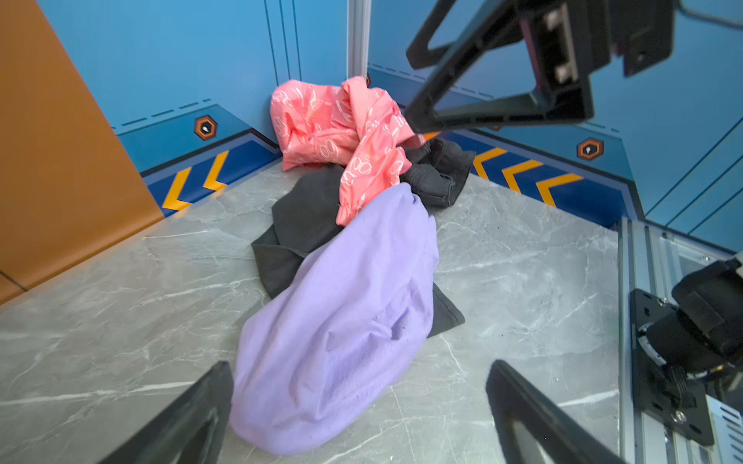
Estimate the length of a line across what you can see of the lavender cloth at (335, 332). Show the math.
True size ~ 31.2 cm
Opposite edges: (234, 429), (435, 239)
Size in pixels = sqrt((435 - 234)**2 + (429 - 239)**2) = 277 px
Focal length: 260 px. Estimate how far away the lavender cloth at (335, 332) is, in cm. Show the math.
Distance = focal length * true size / size in pixels = 260 * 31.2 / 277 = 29.3 cm
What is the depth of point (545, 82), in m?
0.112
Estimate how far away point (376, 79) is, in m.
0.764
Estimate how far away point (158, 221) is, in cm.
51.2
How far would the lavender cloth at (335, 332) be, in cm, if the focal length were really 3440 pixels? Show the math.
Distance = focal length * true size / size in pixels = 3440 * 31.2 / 277 = 387.5 cm
